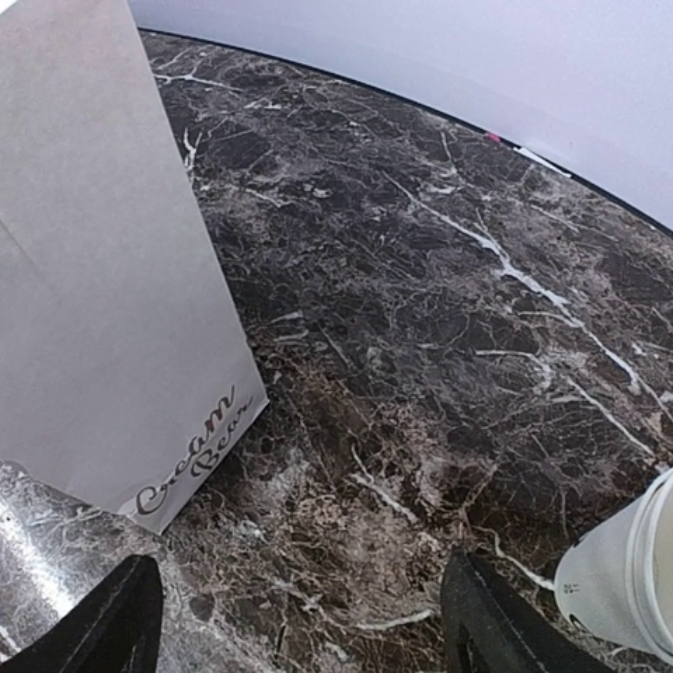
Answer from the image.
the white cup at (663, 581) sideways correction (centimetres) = right by 12.6
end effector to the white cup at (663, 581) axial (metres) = 0.009
